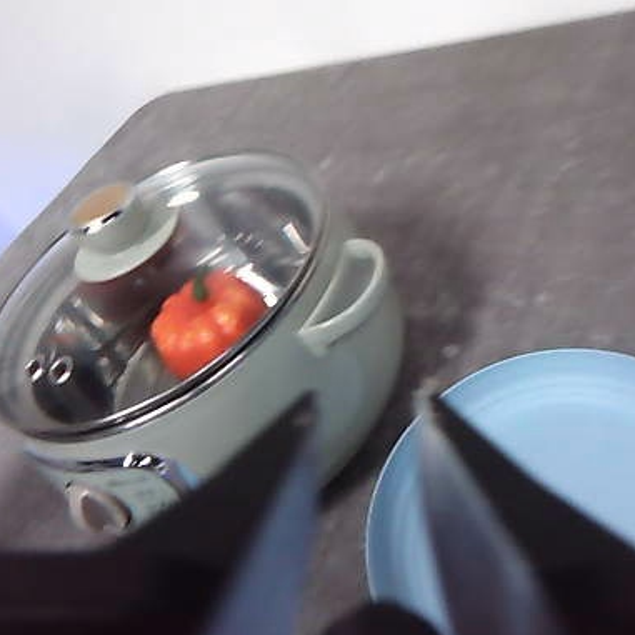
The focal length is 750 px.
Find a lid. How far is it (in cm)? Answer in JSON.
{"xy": [225, 225], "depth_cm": 53.2}
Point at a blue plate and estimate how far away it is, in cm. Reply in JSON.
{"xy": [610, 429], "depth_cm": 41.6}
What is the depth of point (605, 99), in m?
0.635
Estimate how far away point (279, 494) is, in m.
0.096
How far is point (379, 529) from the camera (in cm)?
41.4
